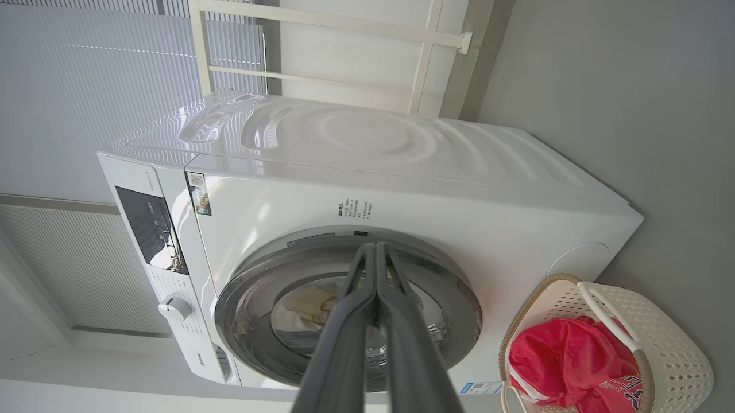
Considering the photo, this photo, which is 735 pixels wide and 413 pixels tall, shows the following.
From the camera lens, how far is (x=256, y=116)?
1.935 feet

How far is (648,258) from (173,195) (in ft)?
2.53

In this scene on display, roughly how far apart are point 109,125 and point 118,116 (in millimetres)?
81

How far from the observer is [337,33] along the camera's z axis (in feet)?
4.02

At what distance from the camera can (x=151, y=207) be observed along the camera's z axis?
1.410 feet

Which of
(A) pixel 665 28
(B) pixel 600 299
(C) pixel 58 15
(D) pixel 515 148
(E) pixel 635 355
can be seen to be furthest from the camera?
(C) pixel 58 15

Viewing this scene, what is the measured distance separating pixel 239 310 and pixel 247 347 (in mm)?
108

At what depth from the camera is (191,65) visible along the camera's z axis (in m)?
1.27

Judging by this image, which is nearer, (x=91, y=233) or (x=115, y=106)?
(x=115, y=106)

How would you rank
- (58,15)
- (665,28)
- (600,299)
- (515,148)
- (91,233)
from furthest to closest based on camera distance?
(91,233) → (58,15) → (515,148) → (665,28) → (600,299)

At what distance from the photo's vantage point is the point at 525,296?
529mm

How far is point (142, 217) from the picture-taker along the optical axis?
0.45 meters

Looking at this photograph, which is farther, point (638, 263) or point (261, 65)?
point (261, 65)

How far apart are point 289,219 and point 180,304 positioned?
0.31 meters

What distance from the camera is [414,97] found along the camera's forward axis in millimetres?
1296

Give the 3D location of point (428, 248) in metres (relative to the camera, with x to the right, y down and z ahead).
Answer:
(0.098, 0.030, 0.438)

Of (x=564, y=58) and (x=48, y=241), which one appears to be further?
(x=48, y=241)

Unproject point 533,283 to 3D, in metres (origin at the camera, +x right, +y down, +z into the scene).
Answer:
(0.309, 0.100, 0.510)

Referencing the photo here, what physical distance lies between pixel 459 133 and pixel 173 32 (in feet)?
4.47

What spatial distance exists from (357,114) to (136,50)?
4.191 feet

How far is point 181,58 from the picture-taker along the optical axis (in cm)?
127.6

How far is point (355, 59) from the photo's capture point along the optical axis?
128.7 centimetres

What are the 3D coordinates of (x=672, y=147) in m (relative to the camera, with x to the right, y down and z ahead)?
(0.500, -0.131, 0.428)
